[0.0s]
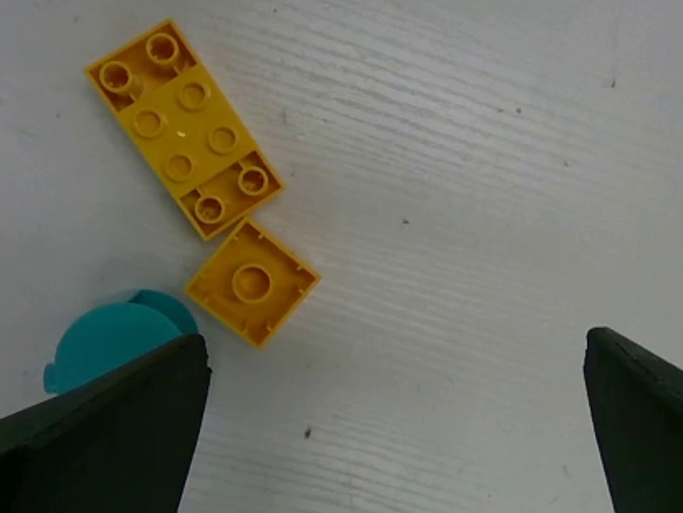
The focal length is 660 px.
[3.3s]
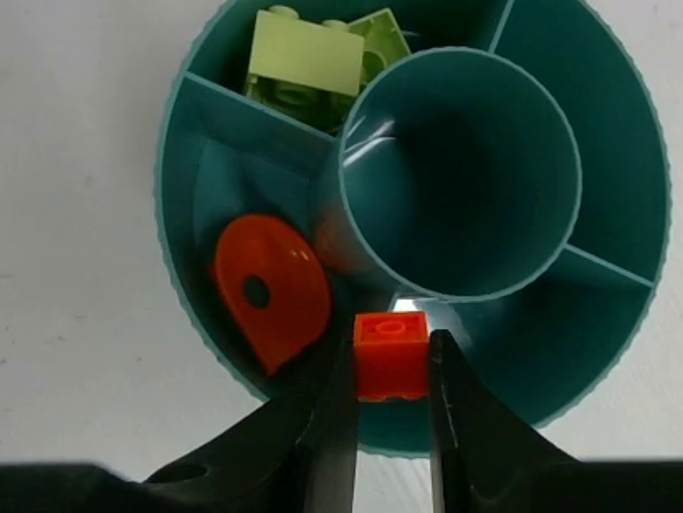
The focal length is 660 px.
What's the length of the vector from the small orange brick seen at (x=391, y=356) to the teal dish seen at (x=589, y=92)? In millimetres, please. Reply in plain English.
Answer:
A straight line from the small orange brick seen at (x=391, y=356) to the teal dish seen at (x=589, y=92) would be 121 millimetres long.
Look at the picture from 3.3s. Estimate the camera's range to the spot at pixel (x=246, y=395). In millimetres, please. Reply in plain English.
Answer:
Relative to the camera, the spot at pixel (x=246, y=395) sits at a depth of 262 millimetres.
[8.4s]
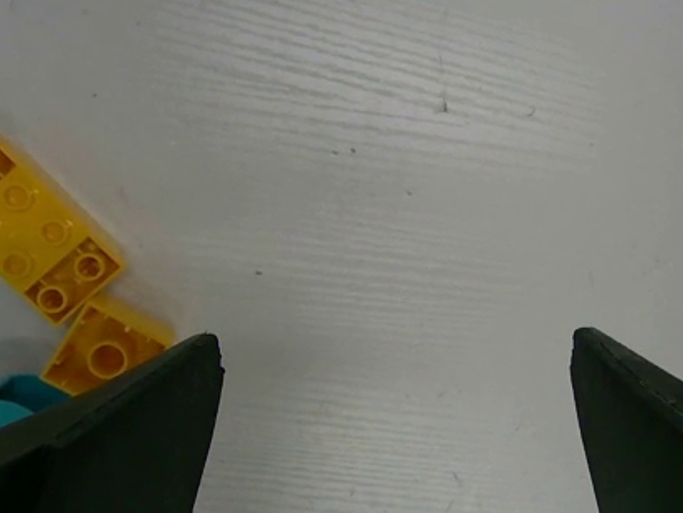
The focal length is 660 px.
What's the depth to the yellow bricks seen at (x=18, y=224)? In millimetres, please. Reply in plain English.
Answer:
In camera coordinates, the yellow bricks seen at (x=18, y=224) have a depth of 229 millimetres.
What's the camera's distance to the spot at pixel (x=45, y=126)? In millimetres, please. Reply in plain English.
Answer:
Seen from the camera, the spot at pixel (x=45, y=126) lies at a depth of 245 millimetres.
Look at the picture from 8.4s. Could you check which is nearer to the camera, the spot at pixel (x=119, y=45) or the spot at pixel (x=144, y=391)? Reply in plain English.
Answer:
Checking the spot at pixel (x=119, y=45) against the spot at pixel (x=144, y=391), the one with less depth is the spot at pixel (x=144, y=391).
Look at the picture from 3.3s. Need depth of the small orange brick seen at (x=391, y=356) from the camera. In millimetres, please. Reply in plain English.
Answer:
Along the camera's viewing axis, the small orange brick seen at (x=391, y=356) is 135 millimetres out.
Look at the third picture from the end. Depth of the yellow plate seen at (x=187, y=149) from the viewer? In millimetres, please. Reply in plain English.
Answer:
The depth at the yellow plate seen at (x=187, y=149) is 211 millimetres.
